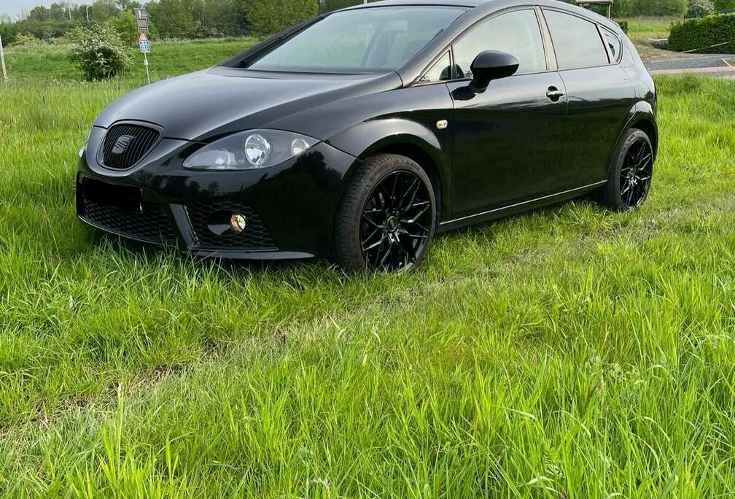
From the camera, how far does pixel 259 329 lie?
3006 mm

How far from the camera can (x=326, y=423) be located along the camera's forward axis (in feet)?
6.70

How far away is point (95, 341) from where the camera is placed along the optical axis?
9.20 ft

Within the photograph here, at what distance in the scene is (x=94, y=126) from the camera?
4.00 metres

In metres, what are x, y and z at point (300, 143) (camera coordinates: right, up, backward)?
(-0.33, 0.52, -3.35)

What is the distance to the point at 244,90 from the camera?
12.3 feet

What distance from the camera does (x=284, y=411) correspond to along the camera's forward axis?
211cm

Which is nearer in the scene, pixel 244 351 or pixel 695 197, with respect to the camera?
pixel 244 351

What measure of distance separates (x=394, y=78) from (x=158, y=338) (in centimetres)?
192

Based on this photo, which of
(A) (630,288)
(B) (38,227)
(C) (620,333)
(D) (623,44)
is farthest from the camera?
(D) (623,44)

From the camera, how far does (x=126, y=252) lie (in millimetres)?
3650

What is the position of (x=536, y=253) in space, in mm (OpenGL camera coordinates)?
(1077, -26, -4363)

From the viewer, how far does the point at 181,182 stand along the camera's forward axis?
131 inches

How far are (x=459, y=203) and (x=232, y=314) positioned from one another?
1671mm

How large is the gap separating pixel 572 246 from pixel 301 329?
7.36 feet

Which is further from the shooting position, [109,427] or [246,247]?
[246,247]

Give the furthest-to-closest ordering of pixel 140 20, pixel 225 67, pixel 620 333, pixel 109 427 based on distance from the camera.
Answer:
pixel 140 20 > pixel 225 67 > pixel 620 333 > pixel 109 427

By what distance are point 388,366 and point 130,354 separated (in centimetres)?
106

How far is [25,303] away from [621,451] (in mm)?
2549

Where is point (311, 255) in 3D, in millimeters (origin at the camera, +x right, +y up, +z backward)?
(-283, -31, -3465)

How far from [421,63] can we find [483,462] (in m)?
2.66

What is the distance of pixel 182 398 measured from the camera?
7.61 ft
